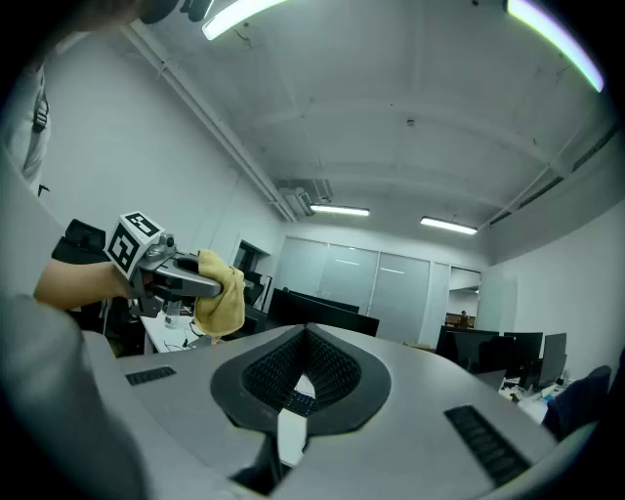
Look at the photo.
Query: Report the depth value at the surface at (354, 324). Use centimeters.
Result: 66.9cm
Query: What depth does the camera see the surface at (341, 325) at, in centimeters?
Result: 68.9cm
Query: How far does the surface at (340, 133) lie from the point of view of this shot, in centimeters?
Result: 199.2cm
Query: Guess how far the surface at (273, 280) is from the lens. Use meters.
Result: 3.664m
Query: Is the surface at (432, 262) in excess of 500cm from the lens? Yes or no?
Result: no
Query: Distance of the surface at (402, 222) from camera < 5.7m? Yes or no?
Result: yes
